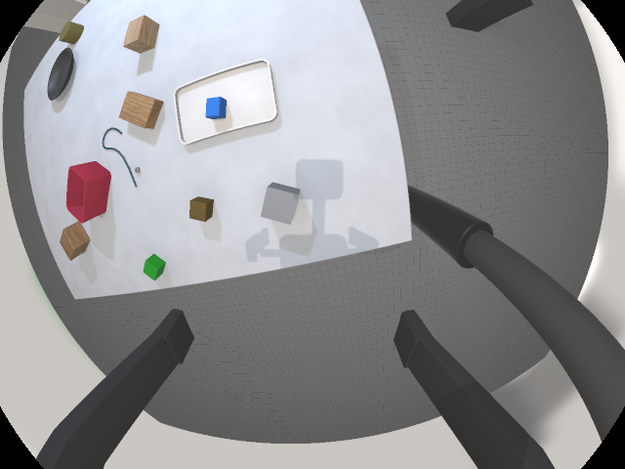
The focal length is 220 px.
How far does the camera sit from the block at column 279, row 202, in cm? Roughly 26.2 cm from the viewpoint.
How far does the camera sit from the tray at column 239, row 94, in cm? Roughly 24.2 cm from the viewpoint.
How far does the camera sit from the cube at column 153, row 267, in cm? Roughly 31.0 cm from the viewpoint.
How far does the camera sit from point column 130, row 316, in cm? Roughly 157.1 cm from the viewpoint.
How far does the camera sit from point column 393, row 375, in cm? Roughly 181.8 cm from the viewpoint.
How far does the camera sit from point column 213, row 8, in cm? Roughly 18.4 cm from the viewpoint.
